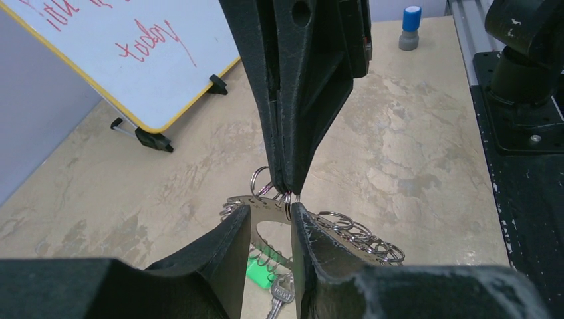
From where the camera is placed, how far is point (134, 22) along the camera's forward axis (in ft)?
1.467

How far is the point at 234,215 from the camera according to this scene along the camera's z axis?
4.79 inches

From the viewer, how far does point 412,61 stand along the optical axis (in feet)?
1.555

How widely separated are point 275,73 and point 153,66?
1.289 feet

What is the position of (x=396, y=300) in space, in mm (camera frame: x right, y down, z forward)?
(12, 15, 30)

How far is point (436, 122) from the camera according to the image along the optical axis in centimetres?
38.1

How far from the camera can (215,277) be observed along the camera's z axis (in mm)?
70

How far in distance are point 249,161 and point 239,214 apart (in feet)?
0.945

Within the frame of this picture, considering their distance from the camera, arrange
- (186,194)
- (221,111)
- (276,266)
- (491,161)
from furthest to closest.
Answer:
(221,111)
(186,194)
(491,161)
(276,266)

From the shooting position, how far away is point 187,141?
1.518ft

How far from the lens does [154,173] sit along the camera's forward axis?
17.05 inches

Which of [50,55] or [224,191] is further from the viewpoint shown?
[50,55]

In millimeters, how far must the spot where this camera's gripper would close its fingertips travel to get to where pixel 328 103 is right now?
67

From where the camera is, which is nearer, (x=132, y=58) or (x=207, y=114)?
(x=132, y=58)

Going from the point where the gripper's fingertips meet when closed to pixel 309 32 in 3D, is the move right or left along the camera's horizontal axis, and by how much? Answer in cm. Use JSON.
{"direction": "right", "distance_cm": 1.7}

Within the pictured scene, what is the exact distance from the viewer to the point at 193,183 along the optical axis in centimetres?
40.2

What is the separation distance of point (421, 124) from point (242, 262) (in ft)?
1.143

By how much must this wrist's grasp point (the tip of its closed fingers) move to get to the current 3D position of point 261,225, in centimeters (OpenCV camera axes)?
(-2.1, 4.9, 18.8)

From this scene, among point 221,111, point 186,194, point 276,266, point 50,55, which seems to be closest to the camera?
point 276,266

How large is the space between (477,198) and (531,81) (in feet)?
0.495

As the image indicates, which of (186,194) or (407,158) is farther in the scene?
(186,194)

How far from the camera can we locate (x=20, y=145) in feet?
1.690

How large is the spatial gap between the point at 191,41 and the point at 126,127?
7.73 inches

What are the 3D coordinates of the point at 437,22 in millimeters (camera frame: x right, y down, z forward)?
(285, -264, 534)

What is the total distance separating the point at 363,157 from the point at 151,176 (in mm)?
310

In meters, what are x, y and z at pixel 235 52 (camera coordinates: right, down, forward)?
(-0.101, -0.221, 0.572)

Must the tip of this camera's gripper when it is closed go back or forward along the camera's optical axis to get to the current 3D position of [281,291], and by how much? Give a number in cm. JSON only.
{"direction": "forward", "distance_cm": 13.3}
